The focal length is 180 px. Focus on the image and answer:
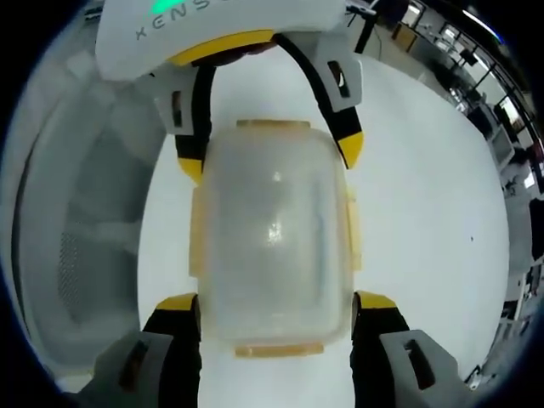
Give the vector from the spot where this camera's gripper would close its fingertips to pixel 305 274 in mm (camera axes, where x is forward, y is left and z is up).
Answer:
(3, -12, 5)

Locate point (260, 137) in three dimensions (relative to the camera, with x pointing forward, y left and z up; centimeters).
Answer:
(15.2, 1.3, 6.5)

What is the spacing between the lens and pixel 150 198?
0.611ft

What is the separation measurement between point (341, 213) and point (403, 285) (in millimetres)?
151

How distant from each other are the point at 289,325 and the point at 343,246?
0.250ft

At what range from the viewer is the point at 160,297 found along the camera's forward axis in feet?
0.520

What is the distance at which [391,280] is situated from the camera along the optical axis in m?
0.177

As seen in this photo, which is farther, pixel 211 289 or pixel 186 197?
pixel 186 197

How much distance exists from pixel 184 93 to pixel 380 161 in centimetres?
24.6

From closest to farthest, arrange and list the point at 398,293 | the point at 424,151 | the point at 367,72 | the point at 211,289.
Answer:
the point at 211,289 < the point at 398,293 < the point at 424,151 < the point at 367,72

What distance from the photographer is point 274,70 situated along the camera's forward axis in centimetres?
25.9

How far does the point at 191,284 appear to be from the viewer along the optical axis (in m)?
0.166

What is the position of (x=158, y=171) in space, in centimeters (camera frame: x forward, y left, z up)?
(19.6, 15.2, 5.0)

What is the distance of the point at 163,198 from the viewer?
188 mm

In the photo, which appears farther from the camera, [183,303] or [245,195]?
[245,195]

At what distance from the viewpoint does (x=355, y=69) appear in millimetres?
69

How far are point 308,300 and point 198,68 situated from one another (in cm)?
17.4

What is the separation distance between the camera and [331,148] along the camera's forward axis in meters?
0.154

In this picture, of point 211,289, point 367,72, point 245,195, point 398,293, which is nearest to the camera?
point 211,289

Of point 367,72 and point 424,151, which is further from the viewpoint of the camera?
point 367,72

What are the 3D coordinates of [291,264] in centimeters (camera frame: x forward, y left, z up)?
(13.3, -1.2, -4.3)

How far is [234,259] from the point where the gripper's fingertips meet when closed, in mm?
46

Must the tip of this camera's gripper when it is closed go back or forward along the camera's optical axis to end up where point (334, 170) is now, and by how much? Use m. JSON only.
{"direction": "forward", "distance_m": 0.024}

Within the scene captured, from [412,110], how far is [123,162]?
56.2 centimetres

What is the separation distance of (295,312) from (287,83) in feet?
1.038

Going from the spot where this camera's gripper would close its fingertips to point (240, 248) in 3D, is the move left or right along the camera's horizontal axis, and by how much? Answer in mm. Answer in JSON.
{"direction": "left", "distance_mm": 38}

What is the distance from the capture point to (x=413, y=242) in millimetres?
191
